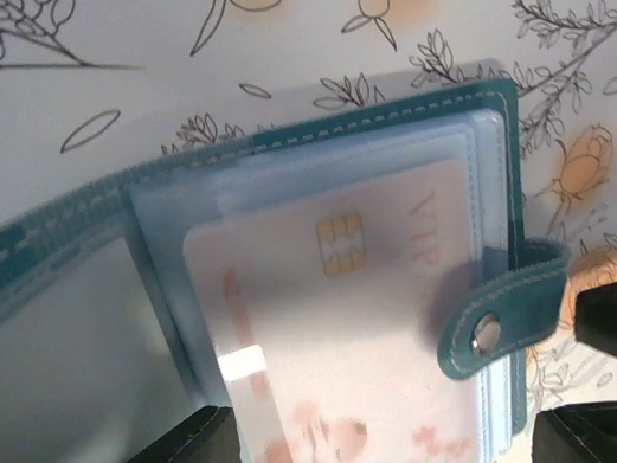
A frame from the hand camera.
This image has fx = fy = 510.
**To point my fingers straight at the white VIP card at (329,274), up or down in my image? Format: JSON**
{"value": "up"}

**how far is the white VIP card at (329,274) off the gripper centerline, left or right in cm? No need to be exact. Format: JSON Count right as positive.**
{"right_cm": -1}

